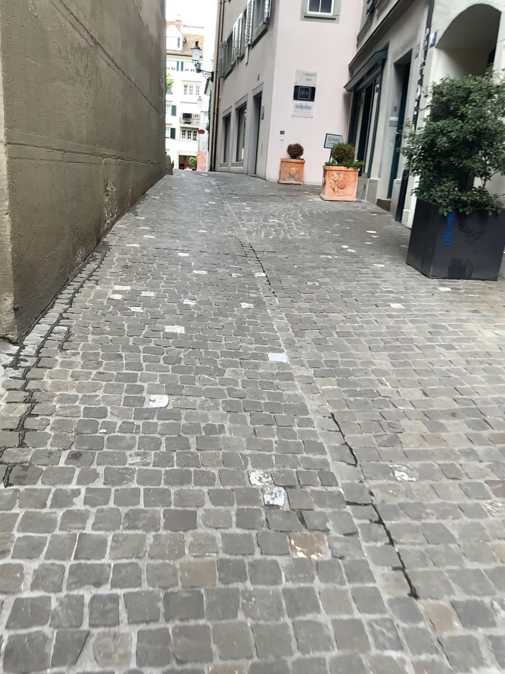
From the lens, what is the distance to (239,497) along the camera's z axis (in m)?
1.94

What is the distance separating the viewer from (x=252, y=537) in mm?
1762

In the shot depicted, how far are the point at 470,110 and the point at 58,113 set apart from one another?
297 centimetres

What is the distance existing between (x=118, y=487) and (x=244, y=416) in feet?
2.35

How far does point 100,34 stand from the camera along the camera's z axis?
4.90 metres

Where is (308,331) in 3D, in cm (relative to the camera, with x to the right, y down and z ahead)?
(35, 1, 347)

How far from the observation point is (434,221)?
4781 mm

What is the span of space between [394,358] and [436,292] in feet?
4.67

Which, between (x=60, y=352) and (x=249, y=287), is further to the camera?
(x=249, y=287)

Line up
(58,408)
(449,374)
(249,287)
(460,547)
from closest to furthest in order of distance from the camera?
1. (460,547)
2. (58,408)
3. (449,374)
4. (249,287)

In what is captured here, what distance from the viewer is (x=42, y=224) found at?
121 inches

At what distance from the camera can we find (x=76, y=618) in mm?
1414

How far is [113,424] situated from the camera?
2256 millimetres

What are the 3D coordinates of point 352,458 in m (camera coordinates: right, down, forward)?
(0.41, 0.52, 2.25)

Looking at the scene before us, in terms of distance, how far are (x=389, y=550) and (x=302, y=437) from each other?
657 mm

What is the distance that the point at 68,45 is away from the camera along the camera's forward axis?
12.2ft

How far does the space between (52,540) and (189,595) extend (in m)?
0.45

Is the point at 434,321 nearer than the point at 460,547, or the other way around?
the point at 460,547

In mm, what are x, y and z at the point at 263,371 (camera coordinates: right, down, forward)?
(60, 216, 2898)

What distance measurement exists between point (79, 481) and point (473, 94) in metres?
3.98

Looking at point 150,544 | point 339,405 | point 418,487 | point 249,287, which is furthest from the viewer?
point 249,287

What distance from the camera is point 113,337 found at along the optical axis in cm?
306

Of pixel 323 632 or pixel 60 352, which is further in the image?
pixel 60 352
